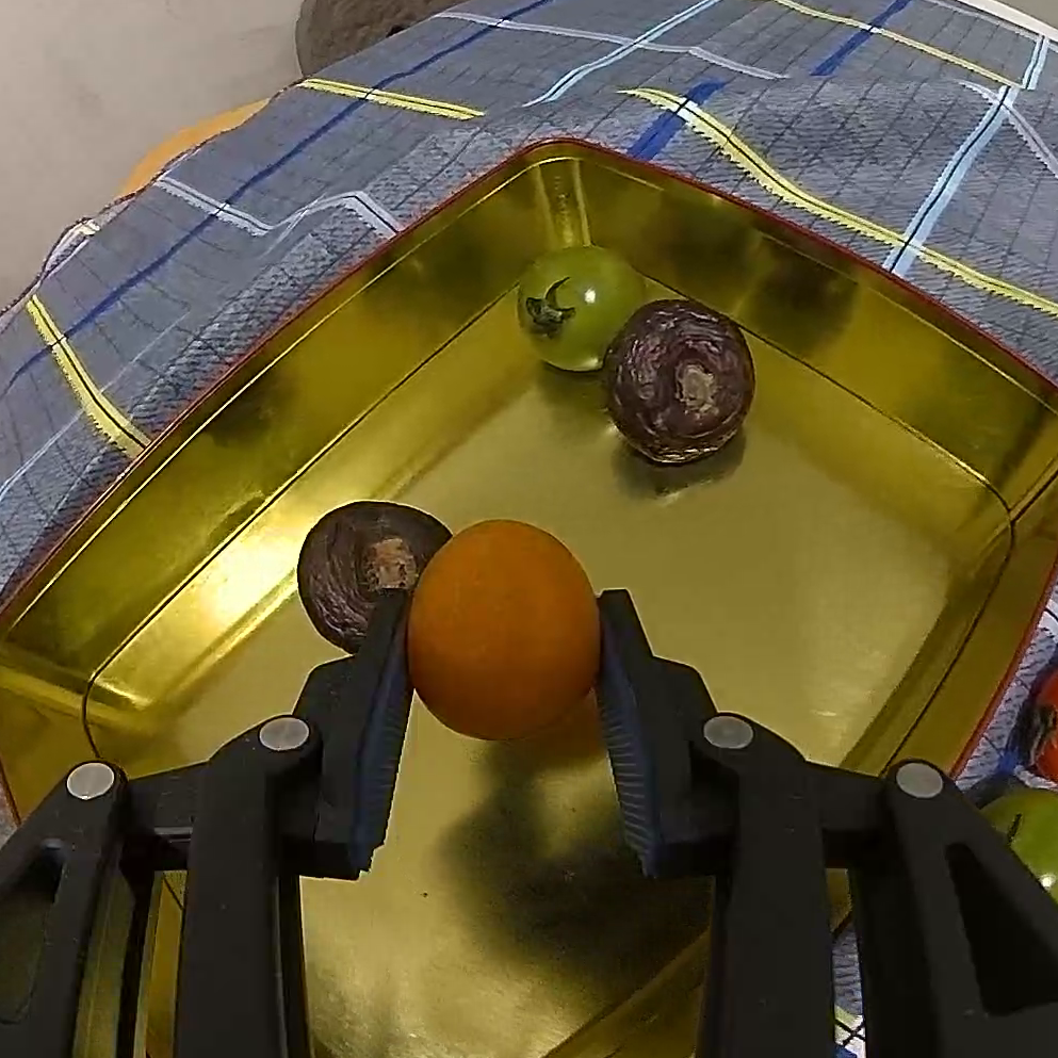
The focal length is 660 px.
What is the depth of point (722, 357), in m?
0.15
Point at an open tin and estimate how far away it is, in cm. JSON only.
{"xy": [1048, 454], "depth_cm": 11.3}
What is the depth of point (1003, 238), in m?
0.19
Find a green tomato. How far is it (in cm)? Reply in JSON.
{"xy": [574, 305], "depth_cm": 17.0}
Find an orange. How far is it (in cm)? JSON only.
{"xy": [502, 630], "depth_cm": 10.0}
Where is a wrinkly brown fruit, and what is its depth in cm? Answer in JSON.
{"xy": [361, 571], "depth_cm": 14.5}
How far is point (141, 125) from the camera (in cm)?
119.1
